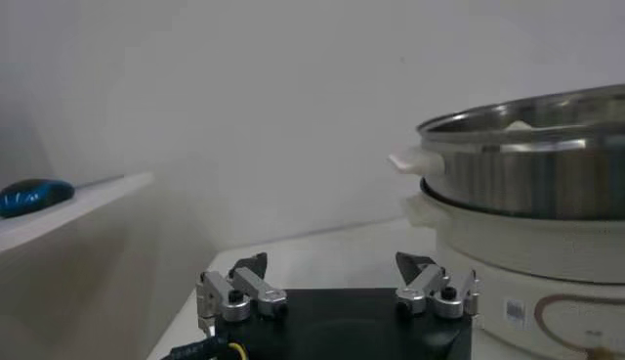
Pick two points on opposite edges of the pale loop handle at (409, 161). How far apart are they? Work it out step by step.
Actual span: about 6.0 cm
Edge pixels: (390, 161), (443, 161)
Span in the image = 443 - 390 = 53 px
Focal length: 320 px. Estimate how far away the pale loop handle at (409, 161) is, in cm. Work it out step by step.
Depth = focal length * actual span / span in the image = 320 * 6.0 / 53 = 36.2 cm
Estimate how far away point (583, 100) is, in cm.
42.3
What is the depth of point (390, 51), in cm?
62.1
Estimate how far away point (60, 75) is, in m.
0.632
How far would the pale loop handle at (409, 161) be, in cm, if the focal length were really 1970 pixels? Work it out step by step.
Depth = focal length * actual span / span in the image = 1970 * 6.0 / 53 = 223.0 cm
